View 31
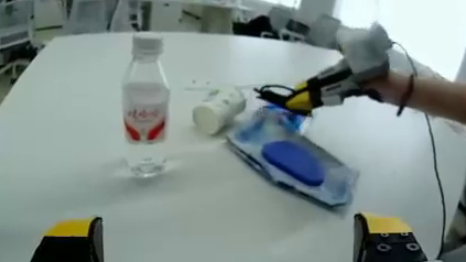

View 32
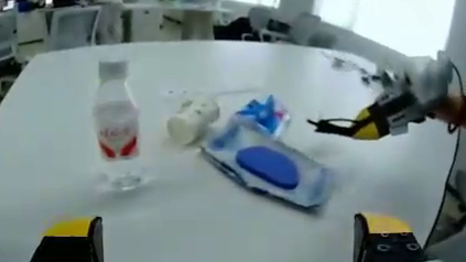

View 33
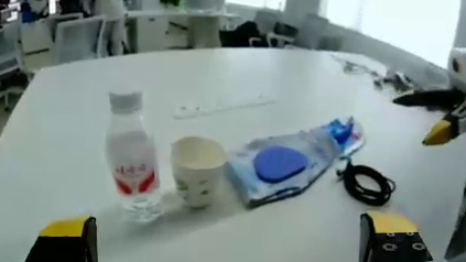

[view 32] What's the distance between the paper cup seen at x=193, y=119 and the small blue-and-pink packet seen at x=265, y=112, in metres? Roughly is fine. 0.18
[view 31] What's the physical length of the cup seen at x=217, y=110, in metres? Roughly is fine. 0.10
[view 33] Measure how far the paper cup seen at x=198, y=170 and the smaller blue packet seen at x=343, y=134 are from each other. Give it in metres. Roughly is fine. 0.37
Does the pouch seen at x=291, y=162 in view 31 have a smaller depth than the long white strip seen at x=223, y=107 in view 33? Yep
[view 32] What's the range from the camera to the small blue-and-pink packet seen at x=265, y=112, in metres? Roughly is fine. 0.50
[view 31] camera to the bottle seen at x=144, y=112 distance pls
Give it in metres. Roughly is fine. 0.23
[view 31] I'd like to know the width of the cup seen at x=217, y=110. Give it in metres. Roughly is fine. 0.06
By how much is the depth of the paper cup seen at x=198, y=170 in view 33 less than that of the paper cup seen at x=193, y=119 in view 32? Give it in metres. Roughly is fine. 0.12
